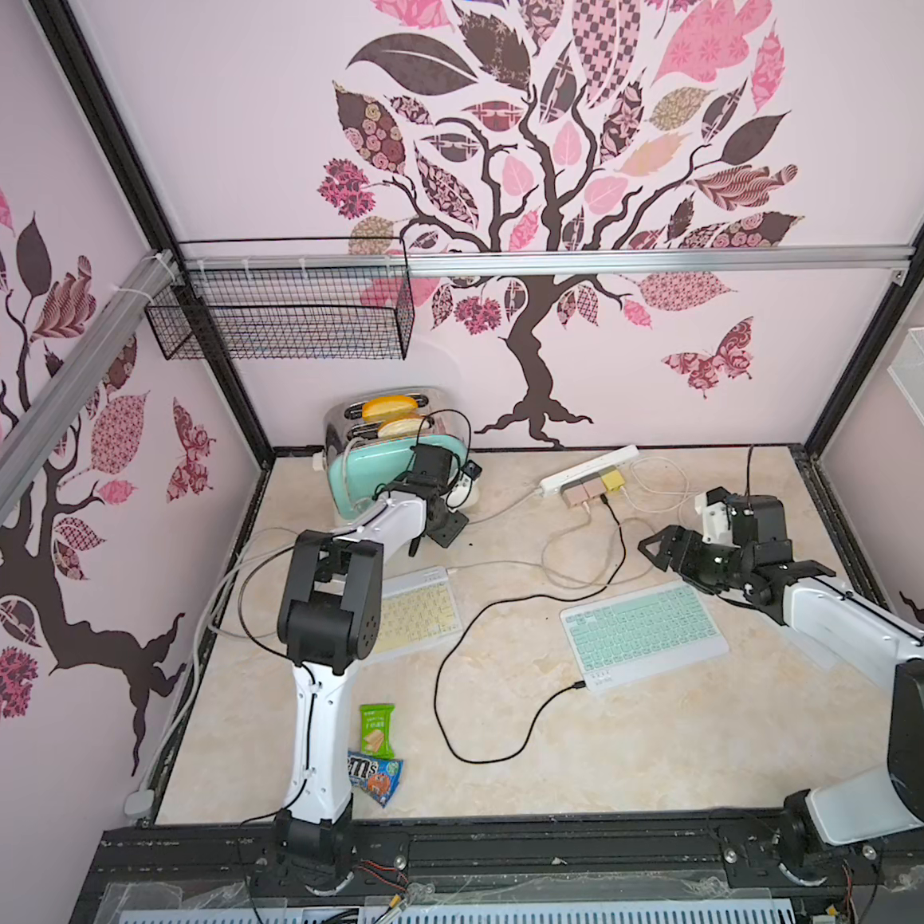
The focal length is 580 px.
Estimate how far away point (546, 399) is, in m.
1.193
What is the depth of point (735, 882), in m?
0.732
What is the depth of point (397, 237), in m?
0.927
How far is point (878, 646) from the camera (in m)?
0.517
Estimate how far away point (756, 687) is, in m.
0.909
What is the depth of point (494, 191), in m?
0.878
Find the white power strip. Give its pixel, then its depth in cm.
(550, 487), 113.0 cm
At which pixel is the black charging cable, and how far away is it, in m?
(611, 512), 1.130 m
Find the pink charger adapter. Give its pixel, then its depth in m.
(577, 496), 1.131 m
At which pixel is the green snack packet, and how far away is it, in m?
(377, 723), 0.860 m
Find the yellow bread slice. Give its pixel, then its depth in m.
(387, 407), 1.031 m
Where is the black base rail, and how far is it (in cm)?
(705, 854), 76.6 cm
